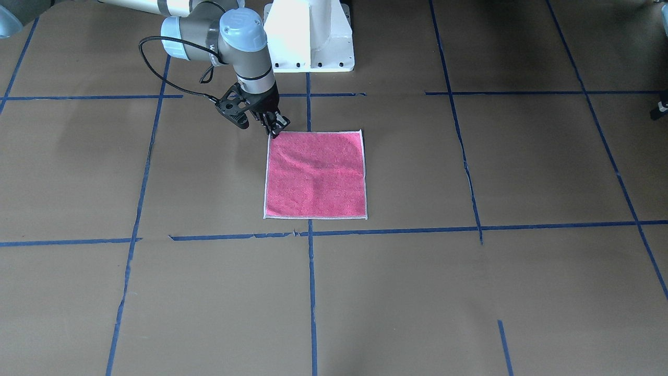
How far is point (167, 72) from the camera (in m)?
1.009
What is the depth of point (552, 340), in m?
0.762
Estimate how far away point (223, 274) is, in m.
0.788
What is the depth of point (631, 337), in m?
0.776
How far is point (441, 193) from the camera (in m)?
0.891
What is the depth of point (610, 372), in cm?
74.6
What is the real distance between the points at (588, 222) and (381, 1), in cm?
87.8
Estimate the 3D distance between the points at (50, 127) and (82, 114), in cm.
8.0
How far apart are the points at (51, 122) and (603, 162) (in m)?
1.442
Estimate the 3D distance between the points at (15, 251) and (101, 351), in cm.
30.7
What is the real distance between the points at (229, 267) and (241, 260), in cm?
3.0
